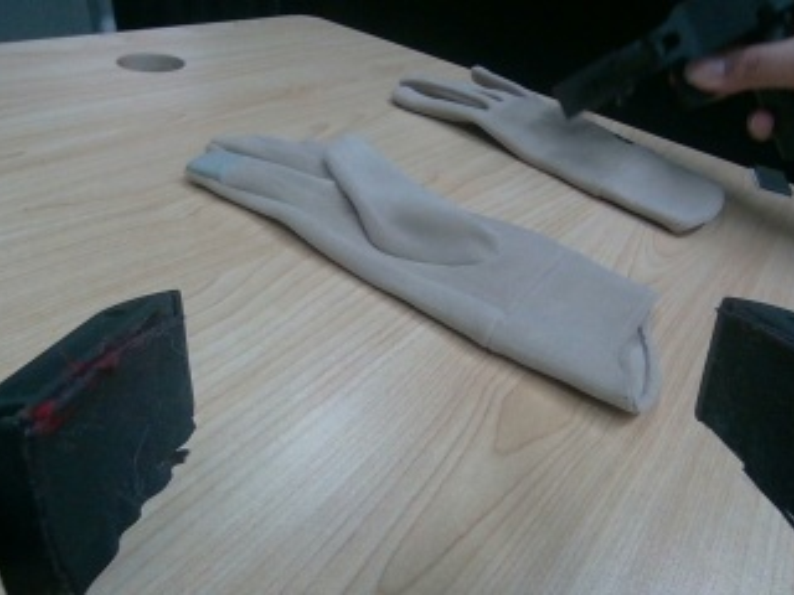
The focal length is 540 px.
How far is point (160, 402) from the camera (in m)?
0.078
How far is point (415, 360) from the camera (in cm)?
20.0
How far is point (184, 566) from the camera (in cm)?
13.3
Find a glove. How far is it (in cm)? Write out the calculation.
Pixel: (566, 147)
Endpoints: (420, 77), (715, 214)
Apparent span = sqrt((715 - 420)^2 + (214 - 77)^2) = 325 px
Real span ≈ 23.9 cm
Depth = focal length * real span / apparent span = 540 * 23.9 / 325 = 39.7 cm
